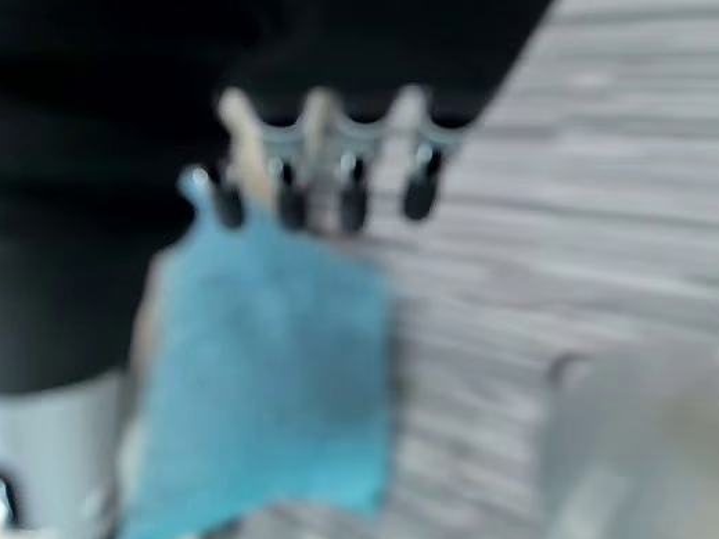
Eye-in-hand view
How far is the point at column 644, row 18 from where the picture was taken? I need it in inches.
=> 24.0 in
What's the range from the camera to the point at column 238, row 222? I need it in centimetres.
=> 16.2 cm
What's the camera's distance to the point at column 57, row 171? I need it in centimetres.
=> 6.7 cm
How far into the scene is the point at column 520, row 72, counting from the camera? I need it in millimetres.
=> 673 mm
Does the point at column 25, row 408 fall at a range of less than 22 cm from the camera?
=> yes
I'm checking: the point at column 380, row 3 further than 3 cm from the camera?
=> yes
